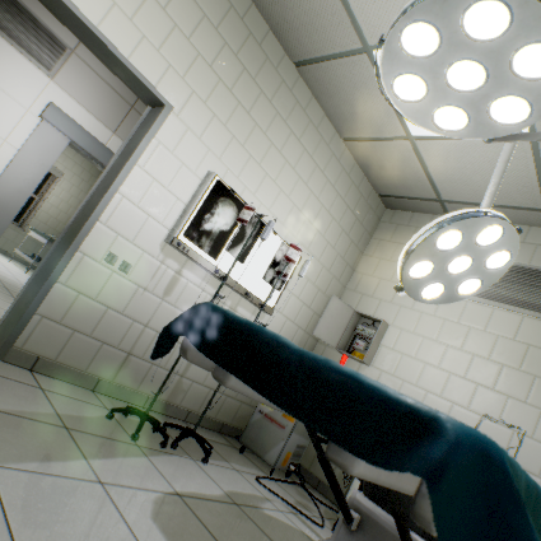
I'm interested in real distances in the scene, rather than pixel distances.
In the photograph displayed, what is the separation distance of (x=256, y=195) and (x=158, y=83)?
1.28m

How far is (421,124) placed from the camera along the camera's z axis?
1695 millimetres

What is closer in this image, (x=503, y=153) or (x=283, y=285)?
(x=503, y=153)

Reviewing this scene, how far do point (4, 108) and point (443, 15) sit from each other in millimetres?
5409

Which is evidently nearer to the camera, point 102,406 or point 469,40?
point 469,40

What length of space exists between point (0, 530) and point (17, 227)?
9.97m

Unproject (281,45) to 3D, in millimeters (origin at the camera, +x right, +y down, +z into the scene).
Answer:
(95, -1992, 3588)

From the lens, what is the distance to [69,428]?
220 centimetres

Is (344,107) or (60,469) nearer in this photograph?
(60,469)

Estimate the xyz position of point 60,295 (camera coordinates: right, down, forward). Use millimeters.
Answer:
(-1463, 174, 2780)

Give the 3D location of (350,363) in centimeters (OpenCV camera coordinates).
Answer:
(88, 102, 455)

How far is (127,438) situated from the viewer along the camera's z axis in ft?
8.34

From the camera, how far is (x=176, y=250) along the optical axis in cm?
333

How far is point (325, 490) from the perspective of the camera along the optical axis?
4022 millimetres

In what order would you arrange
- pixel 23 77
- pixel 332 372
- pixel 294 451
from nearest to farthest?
pixel 332 372
pixel 294 451
pixel 23 77

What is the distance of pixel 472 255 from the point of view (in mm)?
2129

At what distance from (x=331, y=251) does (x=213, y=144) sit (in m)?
1.99

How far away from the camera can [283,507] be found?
2968mm

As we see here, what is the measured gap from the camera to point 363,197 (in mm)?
4927

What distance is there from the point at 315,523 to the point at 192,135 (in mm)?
3036

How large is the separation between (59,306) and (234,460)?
1913mm

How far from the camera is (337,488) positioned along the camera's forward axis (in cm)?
128

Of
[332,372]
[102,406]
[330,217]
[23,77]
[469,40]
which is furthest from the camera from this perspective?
[23,77]
